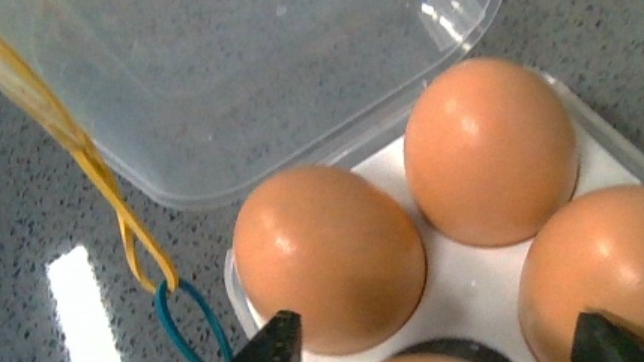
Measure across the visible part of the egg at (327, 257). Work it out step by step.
Real size ≈ 4.4 cm
Opposite edges: (247, 201), (409, 315)
Size in the image = sqrt((409 - 247)^2 + (315 - 201)^2) = 198 px
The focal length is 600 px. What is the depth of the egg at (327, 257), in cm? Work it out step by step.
Depth = focal length * real size / size in the image = 600 * 4.4 / 198 = 13.3 cm
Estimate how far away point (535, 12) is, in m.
0.222
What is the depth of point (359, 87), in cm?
22.8
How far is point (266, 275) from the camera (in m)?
0.126
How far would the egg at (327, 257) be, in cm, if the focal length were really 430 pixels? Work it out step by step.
Depth = focal length * real size / size in the image = 430 * 4.4 / 198 = 9.6 cm
